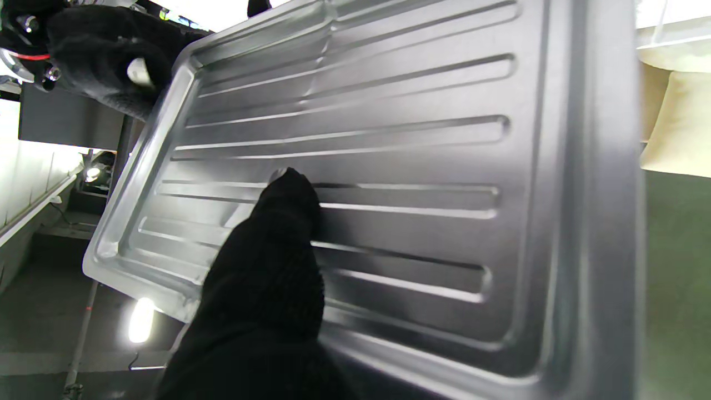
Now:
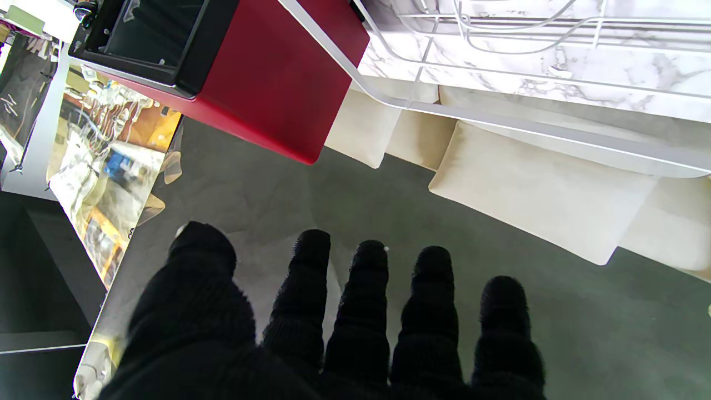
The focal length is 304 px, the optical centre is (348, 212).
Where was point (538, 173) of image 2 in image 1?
out of view
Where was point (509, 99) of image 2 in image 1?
out of view
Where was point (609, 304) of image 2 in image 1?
out of view
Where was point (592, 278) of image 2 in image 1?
out of view
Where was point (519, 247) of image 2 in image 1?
out of view
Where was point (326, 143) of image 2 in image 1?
hidden
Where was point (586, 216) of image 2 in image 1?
out of view
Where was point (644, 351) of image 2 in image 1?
out of view
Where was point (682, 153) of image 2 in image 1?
out of view
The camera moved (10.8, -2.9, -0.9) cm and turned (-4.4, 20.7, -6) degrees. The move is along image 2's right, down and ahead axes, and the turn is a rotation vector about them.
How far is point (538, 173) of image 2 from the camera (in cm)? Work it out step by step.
Match in image 1: out of view, so can't triangulate
Depth by eye ≈ 50.3 cm
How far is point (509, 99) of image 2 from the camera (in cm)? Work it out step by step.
Match in image 1: out of view, so can't triangulate
Depth by eye ≈ 49.2 cm
